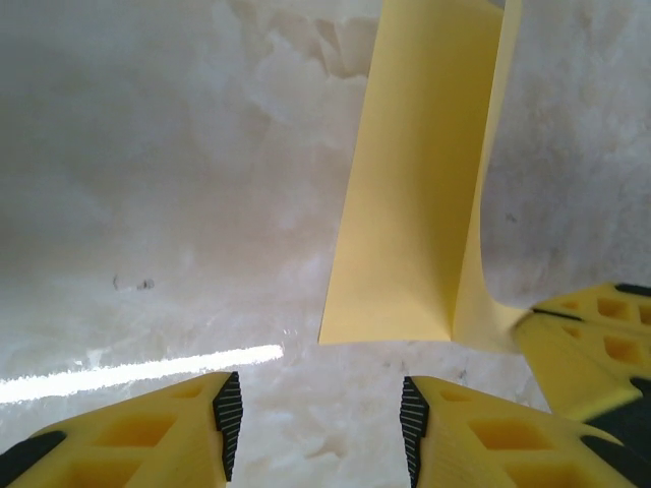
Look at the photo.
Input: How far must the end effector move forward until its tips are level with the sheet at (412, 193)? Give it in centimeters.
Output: 13 centimeters
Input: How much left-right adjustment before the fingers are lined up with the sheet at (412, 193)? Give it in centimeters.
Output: 5 centimeters right
